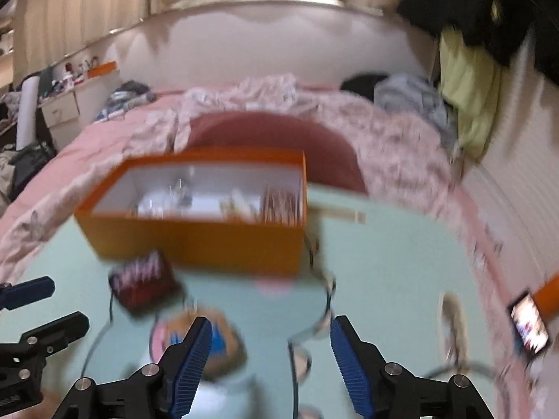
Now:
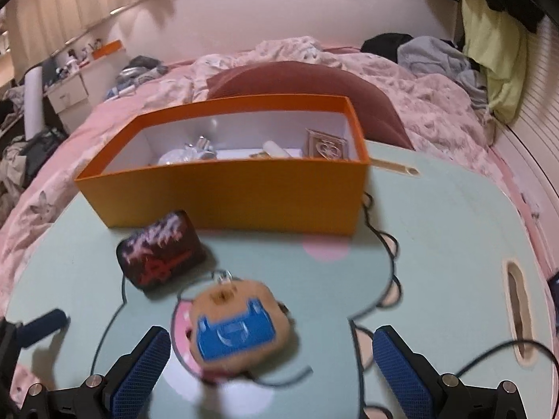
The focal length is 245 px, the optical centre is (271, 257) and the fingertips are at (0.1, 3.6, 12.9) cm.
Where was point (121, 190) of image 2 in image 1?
[112, 230]
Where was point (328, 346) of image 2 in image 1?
[270, 364]
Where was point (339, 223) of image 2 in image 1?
[285, 267]
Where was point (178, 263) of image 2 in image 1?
[157, 292]
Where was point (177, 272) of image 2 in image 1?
[155, 297]
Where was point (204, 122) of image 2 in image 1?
[183, 168]
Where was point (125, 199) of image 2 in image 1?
[114, 237]
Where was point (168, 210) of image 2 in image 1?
[150, 248]
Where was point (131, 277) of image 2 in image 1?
[120, 301]
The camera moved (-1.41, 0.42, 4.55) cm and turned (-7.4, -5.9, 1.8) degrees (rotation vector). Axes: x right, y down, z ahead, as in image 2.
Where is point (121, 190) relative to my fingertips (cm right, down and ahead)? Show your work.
In image 1: (112, 230)
Lens distortion: too large to triangulate
Estimated depth: about 16.4 cm
Right of the camera: about -12.0 cm
Down from the camera: about -5.3 cm
From the fingertips = (right, down, depth) - fingertips = (-12.0, -5.3, 16.4) - (0.1, 3.6, 12.9) = (-12.1, -8.9, 3.5) cm
Would closing now pinch that exact spot? no
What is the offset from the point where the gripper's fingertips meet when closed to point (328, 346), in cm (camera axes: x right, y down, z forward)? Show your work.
In image 1: (270, 364)
Lens distortion: too large to triangulate
Estimated depth: about 13.6 cm
Right of the camera: about 3.4 cm
Down from the camera: about 5.3 cm
From the fingertips = (right, down, depth) - fingertips = (3.4, 5.3, 13.6) - (0.1, 3.6, 12.9) = (3.3, 1.7, 0.7) cm
Would closing now pinch that exact spot? maybe
